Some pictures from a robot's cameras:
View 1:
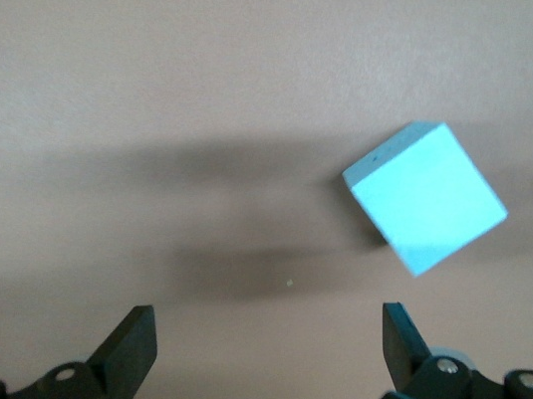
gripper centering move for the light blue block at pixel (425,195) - right 0.08 metres, up 0.04 metres
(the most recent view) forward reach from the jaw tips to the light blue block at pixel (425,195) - 0.04 metres
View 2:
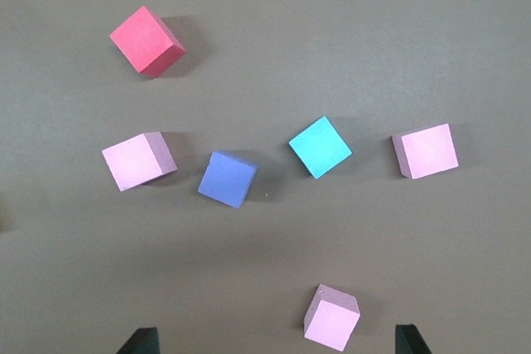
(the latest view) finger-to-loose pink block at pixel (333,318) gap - 0.41 metres
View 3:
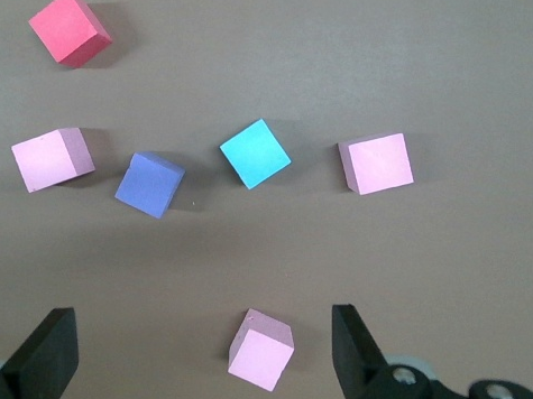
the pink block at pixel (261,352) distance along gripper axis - 0.33 metres
